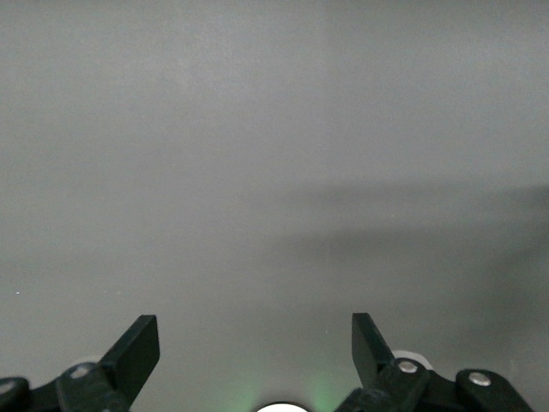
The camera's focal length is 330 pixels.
Which is the far one, the point at (141,340) or the point at (523,73)? point at (523,73)
Which is the far one, the point at (448,19) or the point at (113,248)? point at (113,248)
Which is the far one, the point at (360,311) or the point at (487,148)? point at (360,311)
